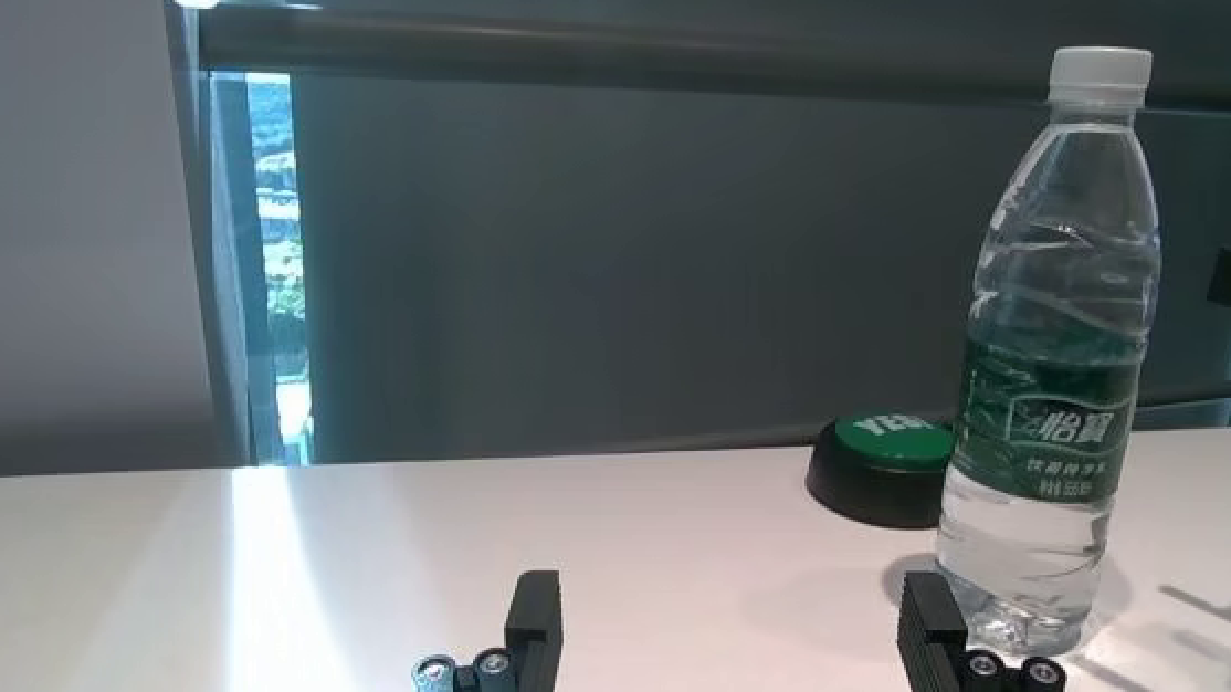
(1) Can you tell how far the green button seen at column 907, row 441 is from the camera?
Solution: ~17.6 in
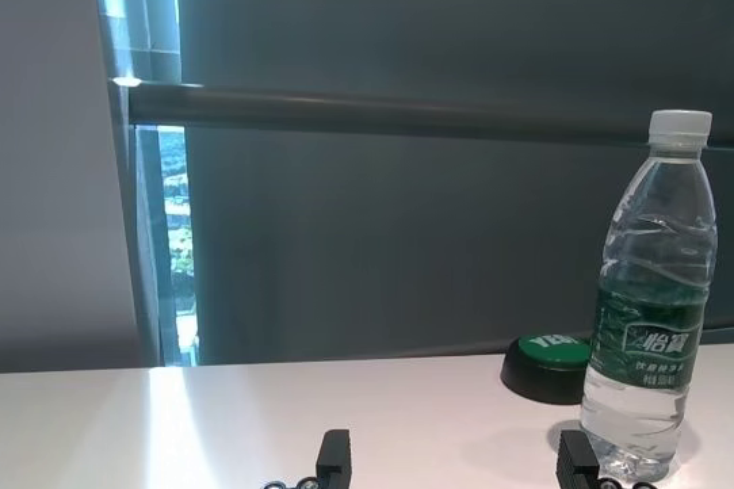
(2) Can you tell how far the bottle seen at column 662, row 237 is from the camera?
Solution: ~11.3 in
